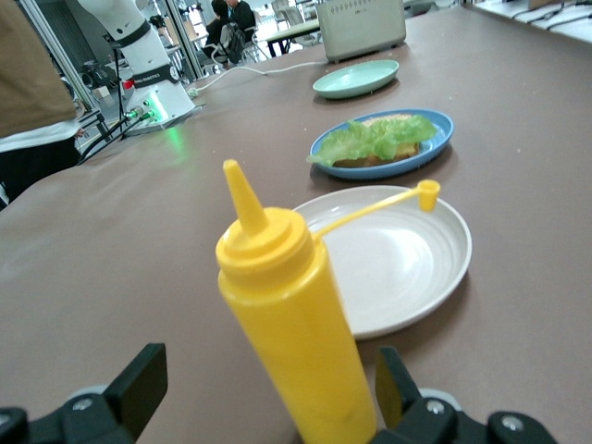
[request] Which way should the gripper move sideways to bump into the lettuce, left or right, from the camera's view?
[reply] Right
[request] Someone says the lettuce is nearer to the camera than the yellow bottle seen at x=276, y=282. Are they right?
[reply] No
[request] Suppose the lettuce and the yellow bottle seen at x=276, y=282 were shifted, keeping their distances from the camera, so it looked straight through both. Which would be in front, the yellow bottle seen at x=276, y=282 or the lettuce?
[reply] The yellow bottle
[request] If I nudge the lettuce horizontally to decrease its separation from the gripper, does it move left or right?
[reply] Left
